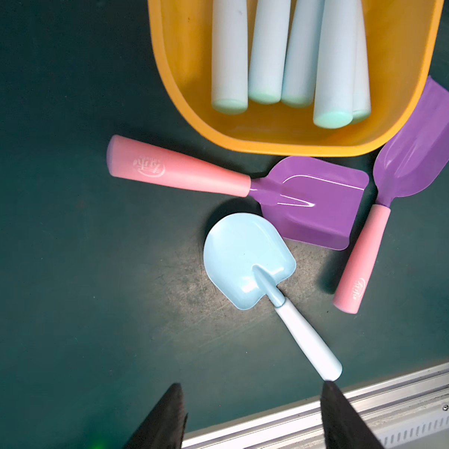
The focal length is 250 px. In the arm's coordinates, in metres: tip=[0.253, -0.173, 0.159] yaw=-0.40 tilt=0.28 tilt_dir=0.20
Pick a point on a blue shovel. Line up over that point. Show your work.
Blue shovel: pixel (248, 260)
Where the gripper would land: (218, 249)
Error right in the image ≈ 0.026 m
Error up in the image ≈ -0.014 m
Image right, in the arm's axes = (cos(yaw), sin(yaw)) = (cos(-0.40), sin(-0.40)) = (0.921, -0.389)
Image up, in the arm's axes = (-sin(yaw), cos(yaw)) = (0.389, 0.921)
Move = error right * image right + error up * image up = 0.026 * (0.921, -0.389) + (-0.014) * (0.389, 0.921) = (0.018, -0.023) m
Goal = tip + move = (0.253, -0.173) + (0.018, -0.023) = (0.271, -0.196) m
Distance to move = sqrt(0.018^2 + (-0.023)^2) = 0.029 m
Lined up already (within 0.02 m)? 0.029 >= 0.02, so no
